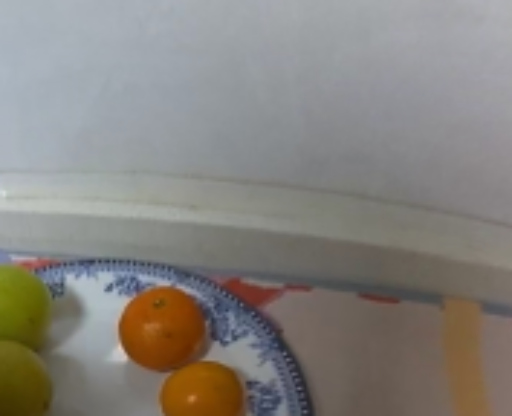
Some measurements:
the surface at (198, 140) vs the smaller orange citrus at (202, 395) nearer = the smaller orange citrus at (202, 395)
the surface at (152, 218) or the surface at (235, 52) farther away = the surface at (152, 218)
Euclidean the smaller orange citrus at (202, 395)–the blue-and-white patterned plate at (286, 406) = 4 cm
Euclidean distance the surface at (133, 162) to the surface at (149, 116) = 3 cm
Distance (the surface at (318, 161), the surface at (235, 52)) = 7 cm
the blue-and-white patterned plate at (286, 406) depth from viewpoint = 20 cm
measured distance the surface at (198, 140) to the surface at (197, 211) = 4 cm
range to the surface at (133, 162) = 26 cm
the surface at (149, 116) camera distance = 25 cm
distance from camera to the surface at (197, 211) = 27 cm
